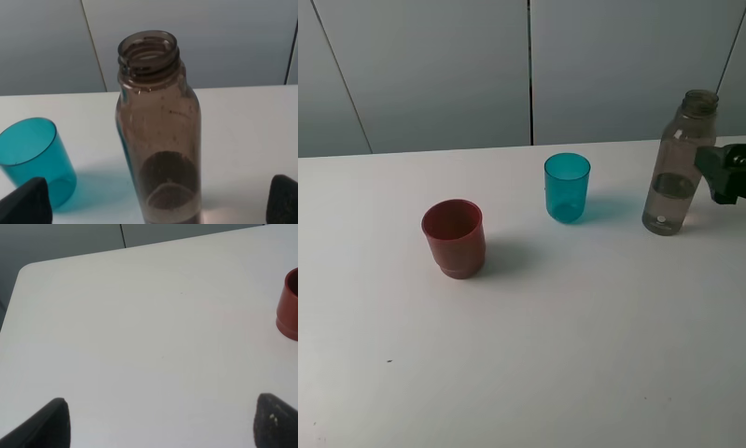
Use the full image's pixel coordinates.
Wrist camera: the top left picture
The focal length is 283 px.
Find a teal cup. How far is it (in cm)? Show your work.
Pixel: (35, 158)
Opposite edges: (10, 178), (66, 153)
Size in pixels = √((66 − 10)² + (178 − 153)²) = 61 px
True size ≈ 6.2 cm
Distance = focal length × true size ÷ size in pixels = 283 × 6.2 ÷ 61 = 28.8 cm
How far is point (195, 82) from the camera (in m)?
0.621
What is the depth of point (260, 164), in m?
0.350
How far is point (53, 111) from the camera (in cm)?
46.9
